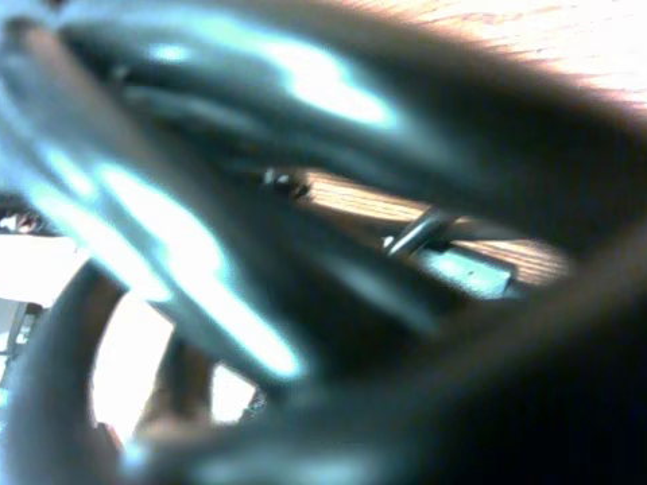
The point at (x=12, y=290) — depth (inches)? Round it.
Approximately 27 inches.

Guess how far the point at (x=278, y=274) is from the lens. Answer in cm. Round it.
I'd estimate 4 centimetres.

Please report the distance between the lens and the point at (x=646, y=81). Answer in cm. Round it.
Somewhere near 15 centimetres.

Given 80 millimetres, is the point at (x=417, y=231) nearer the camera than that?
no

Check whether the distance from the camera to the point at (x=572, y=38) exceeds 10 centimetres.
yes

